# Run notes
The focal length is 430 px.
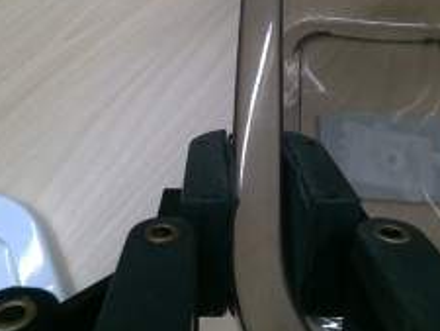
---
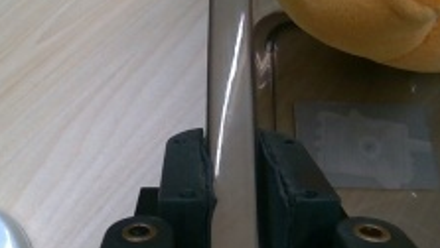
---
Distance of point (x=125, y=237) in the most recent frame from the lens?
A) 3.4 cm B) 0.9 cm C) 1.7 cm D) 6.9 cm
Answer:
D
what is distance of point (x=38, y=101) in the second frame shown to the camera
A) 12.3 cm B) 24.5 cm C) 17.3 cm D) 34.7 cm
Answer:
B
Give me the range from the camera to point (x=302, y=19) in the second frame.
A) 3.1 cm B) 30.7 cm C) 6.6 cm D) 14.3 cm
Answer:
D
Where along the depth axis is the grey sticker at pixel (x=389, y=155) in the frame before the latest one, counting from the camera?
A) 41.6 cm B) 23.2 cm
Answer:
B
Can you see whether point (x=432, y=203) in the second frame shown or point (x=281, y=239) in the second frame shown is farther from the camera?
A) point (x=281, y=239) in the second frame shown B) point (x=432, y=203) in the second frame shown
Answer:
B
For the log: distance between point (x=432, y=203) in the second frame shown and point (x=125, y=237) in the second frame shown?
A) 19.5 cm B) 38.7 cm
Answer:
A
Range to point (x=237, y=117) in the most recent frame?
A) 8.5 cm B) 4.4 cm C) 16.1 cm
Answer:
A
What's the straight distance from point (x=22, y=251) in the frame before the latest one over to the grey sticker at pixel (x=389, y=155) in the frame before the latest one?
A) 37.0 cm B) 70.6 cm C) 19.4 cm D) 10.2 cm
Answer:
C
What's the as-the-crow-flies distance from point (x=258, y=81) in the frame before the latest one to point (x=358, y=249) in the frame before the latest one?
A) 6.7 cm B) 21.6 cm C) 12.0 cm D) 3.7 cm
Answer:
D
